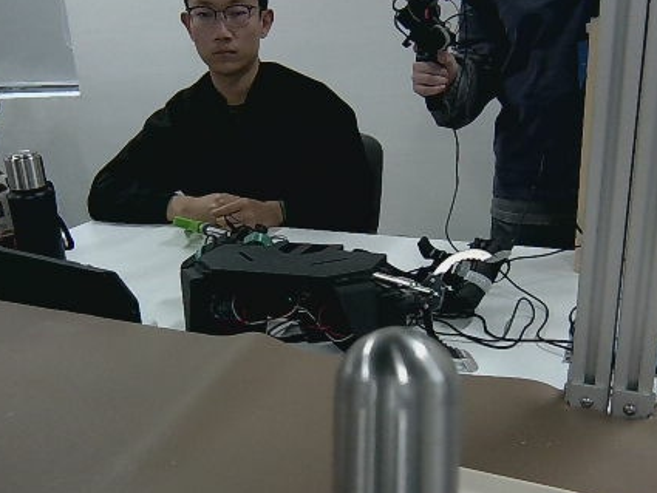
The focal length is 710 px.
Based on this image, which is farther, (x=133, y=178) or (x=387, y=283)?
(x=133, y=178)

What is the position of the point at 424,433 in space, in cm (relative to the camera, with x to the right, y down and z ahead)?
(1.3, 2.6, 9.7)

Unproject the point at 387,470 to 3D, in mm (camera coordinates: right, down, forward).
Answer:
(8, 31, 96)

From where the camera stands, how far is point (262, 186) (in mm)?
1621

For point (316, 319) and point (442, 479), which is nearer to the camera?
point (442, 479)

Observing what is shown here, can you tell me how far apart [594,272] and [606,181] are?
0.072m

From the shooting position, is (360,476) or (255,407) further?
(255,407)

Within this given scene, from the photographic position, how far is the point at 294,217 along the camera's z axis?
1609 mm

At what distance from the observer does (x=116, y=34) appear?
2952 millimetres

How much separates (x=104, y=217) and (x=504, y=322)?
99.9 centimetres

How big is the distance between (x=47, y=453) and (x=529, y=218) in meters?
1.184

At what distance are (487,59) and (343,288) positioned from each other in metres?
0.873

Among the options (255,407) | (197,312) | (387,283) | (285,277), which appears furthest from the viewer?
(387,283)

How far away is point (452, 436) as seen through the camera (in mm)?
99

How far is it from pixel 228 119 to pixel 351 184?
319 mm

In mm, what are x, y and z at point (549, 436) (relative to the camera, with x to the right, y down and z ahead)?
(173, 149, 552)

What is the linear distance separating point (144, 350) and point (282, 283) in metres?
0.207

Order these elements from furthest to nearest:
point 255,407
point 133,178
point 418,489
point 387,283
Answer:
1. point 133,178
2. point 387,283
3. point 255,407
4. point 418,489

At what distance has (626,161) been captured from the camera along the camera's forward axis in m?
0.518

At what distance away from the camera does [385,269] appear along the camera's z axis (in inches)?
41.85

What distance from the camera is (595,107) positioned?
0.518m

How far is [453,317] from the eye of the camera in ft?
3.412

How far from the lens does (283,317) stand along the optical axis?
1.010m
